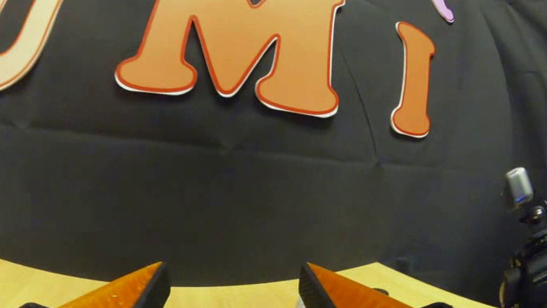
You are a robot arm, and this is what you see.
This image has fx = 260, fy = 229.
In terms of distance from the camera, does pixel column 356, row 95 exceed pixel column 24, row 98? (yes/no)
yes

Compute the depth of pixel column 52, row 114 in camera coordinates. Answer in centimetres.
29.8 cm

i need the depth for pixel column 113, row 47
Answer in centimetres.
32.8 cm

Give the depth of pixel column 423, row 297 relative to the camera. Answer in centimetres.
49.1 cm

